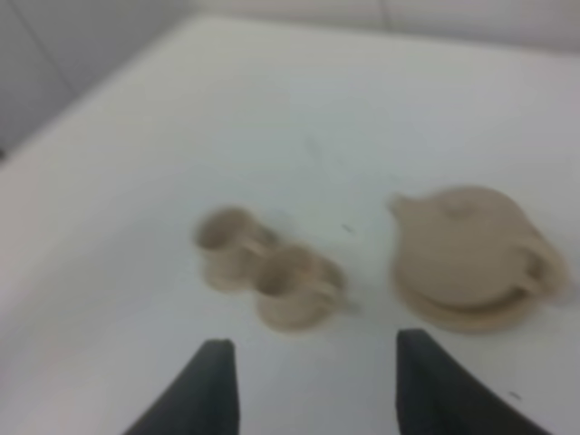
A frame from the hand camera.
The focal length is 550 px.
| tool tip to the brown teapot at (463, 245) | 0.249 m |
